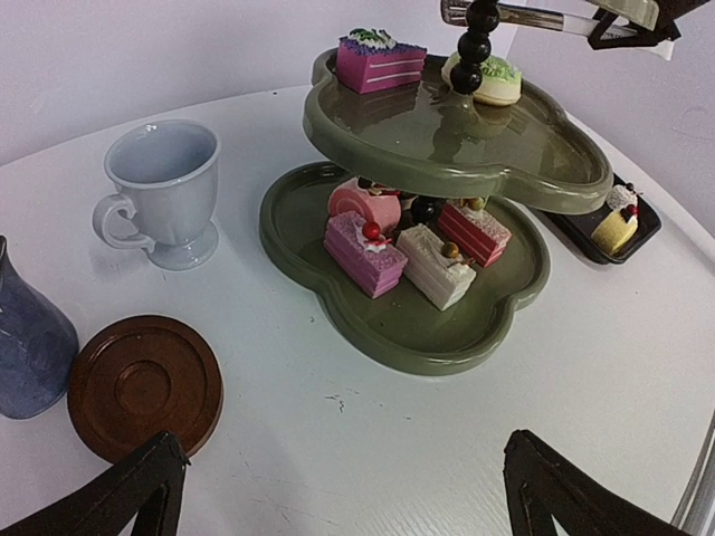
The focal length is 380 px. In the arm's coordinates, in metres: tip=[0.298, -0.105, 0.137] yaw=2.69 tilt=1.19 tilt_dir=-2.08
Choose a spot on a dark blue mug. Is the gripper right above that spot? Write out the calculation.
Dark blue mug: at (28, 335)
Going straight down, the gripper lands at: (311, 505)
Error right in the image ≈ -0.187 m
Error up in the image ≈ 0.060 m
Image right, in the arm's axes = (cos(yaw), sin(yaw)) = (cos(2.69), sin(2.69)) = (-0.900, 0.436)
Image up, in the arm's axes = (-sin(yaw), cos(yaw)) = (-0.436, -0.900)
Move = error right × image right + error up × image up = -0.187 × (-0.900, 0.436) + 0.060 × (-0.436, -0.900) = (0.142, -0.136) m
New position = tip + move = (0.298, -0.105) + (0.142, -0.136) = (0.440, -0.241) m
Distance to move = √(0.142² + (-0.136)²) = 0.197 m
Lined up (within 0.02 m)? 0.197 ≥ 0.02, so no
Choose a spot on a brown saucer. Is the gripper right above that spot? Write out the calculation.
Brown saucer: at (143, 385)
Going straight down, the gripper lands at: (311, 505)
Error right in the image ≈ -0.116 m
Error up in the image ≈ 0.062 m
Image right, in the arm's axes = (cos(yaw), sin(yaw)) = (cos(2.69), sin(2.69)) = (-0.900, 0.436)
Image up, in the arm's axes = (-sin(yaw), cos(yaw)) = (-0.436, -0.900)
Move = error right × image right + error up × image up = -0.116 × (-0.900, 0.436) + 0.062 × (-0.436, -0.900) = (0.077, -0.106) m
New position = tip + move = (0.298, -0.105) + (0.077, -0.106) = (0.375, -0.211) m
Distance to move = √(0.077² + (-0.106)²) = 0.131 m
Lined up (within 0.02 m)? 0.131 ≥ 0.02, so no
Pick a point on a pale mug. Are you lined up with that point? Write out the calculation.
Pale mug: at (168, 190)
Going straight down, the gripper lands at: (311, 505)
Error right in the image ≈ -0.108 m
Error up in the image ≈ 0.158 m
Image right, in the arm's axes = (cos(yaw), sin(yaw)) = (cos(2.69), sin(2.69)) = (-0.900, 0.436)
Image up, in the arm's axes = (-sin(yaw), cos(yaw)) = (-0.436, -0.900)
Move = error right × image right + error up × image up = -0.108 × (-0.900, 0.436) + 0.158 × (-0.436, -0.900) = (0.028, -0.189) m
New position = tip + move = (0.298, -0.105) + (0.028, -0.189) = (0.326, -0.294) m
Distance to move = √(0.028² + (-0.189)²) = 0.191 m
Lined up (within 0.02 m)? 0.191 ≥ 0.02, so no
